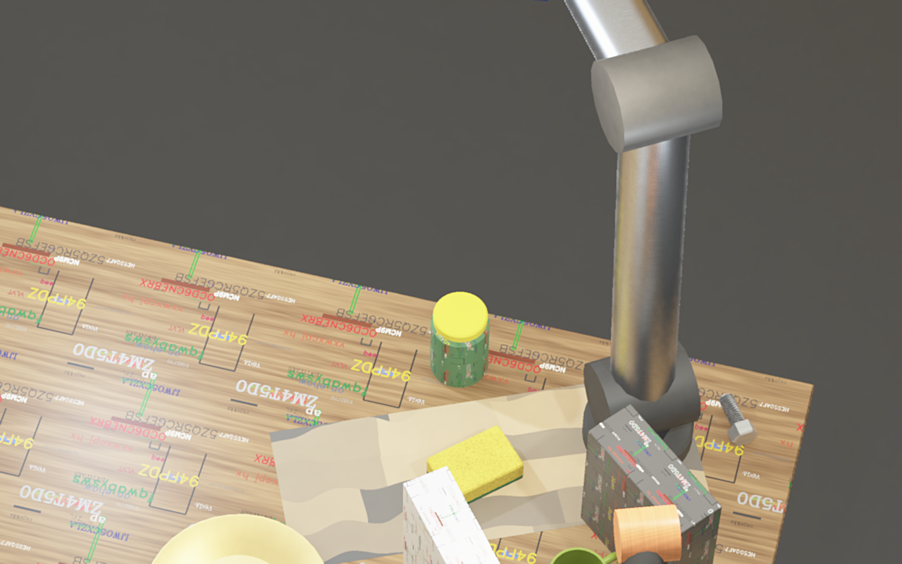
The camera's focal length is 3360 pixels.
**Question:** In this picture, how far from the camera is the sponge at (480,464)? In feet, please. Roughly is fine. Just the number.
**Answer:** 14

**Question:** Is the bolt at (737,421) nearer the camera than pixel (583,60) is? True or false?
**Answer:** true

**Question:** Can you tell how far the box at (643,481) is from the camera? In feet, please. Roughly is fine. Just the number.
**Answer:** 13

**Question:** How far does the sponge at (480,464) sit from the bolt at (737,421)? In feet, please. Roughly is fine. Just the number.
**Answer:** 1

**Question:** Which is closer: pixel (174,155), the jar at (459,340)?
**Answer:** jar at (459,340)

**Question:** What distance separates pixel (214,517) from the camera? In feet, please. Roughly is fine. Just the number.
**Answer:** 14

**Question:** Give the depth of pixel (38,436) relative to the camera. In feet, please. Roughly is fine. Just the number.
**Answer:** 14

